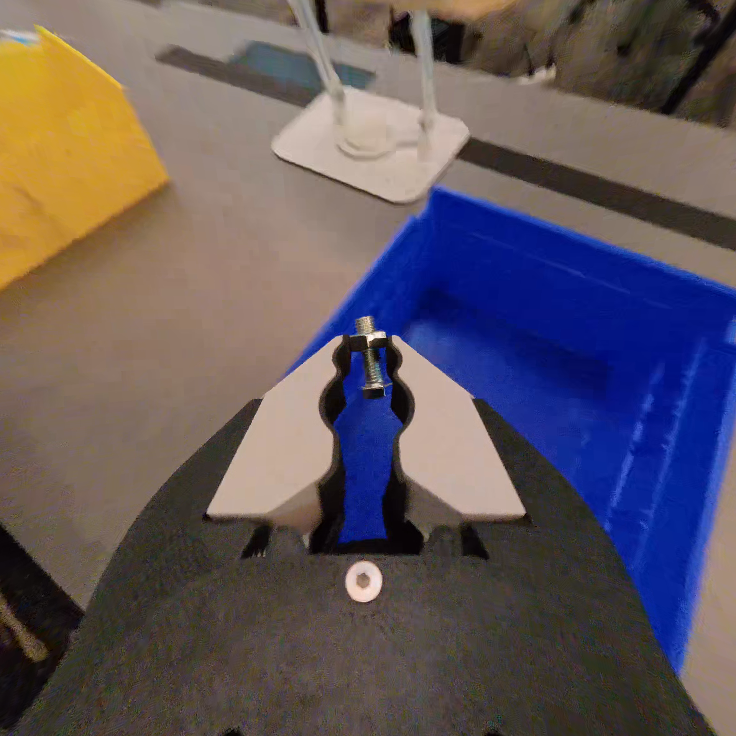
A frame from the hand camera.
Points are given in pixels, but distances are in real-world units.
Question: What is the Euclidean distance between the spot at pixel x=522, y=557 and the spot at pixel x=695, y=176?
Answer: Close to 51.6 cm.

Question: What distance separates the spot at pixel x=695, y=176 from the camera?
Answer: 35.0 cm.

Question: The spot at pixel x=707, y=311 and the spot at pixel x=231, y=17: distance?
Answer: Somewhere around 86.1 cm.

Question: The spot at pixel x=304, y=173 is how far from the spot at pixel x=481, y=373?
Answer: Close to 33.7 cm.

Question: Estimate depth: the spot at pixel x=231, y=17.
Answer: Depth: 57.4 cm.

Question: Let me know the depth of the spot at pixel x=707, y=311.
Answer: It's roughly 19.3 cm from the lens.

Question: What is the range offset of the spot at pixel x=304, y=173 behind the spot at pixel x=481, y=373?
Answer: Roughly 12.0 cm farther from the camera.

